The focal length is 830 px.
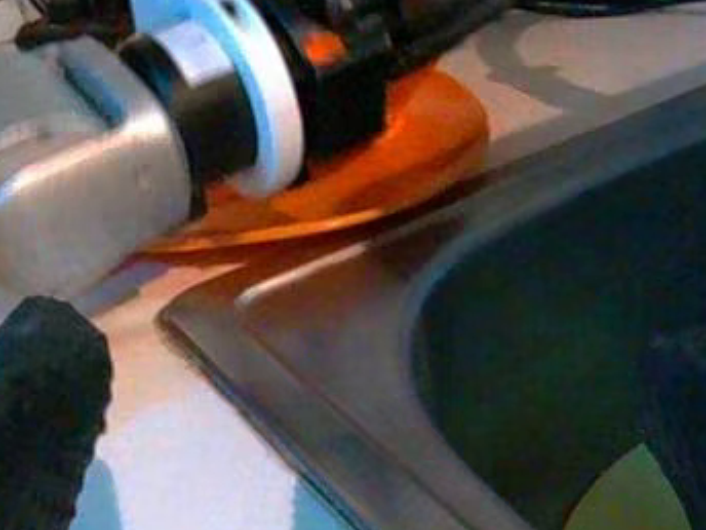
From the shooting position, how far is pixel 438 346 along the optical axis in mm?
316

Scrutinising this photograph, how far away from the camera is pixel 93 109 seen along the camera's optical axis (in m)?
0.230

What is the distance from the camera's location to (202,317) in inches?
11.96

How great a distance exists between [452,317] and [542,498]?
0.422 feet

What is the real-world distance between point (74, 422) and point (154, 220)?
16.2 cm

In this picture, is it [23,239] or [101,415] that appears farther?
[23,239]

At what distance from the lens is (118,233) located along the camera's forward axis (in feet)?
0.774

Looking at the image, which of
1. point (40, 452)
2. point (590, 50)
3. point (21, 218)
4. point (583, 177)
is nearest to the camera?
point (40, 452)

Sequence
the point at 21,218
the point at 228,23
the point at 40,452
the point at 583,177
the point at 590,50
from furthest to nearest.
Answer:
the point at 590,50 → the point at 583,177 → the point at 228,23 → the point at 21,218 → the point at 40,452

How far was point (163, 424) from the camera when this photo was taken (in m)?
0.259

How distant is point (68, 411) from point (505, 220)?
28.3 cm

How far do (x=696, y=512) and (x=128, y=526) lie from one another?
0.173 m

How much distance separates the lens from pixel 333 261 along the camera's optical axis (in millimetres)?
329

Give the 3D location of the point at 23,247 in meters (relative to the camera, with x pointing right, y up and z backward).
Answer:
(-0.087, 0.005, -0.216)

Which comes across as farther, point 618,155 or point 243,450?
point 618,155

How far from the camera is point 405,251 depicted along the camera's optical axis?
333mm

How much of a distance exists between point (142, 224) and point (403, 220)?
0.458 ft

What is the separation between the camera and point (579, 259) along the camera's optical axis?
14.72 inches

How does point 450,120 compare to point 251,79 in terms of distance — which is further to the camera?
point 450,120

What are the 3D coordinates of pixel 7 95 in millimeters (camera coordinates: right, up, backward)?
(-93, 46, -220)

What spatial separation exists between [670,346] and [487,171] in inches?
11.62

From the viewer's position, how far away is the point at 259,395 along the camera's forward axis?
0.863ft

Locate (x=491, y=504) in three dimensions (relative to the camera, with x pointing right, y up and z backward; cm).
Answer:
(3.6, -6.2, -21.1)
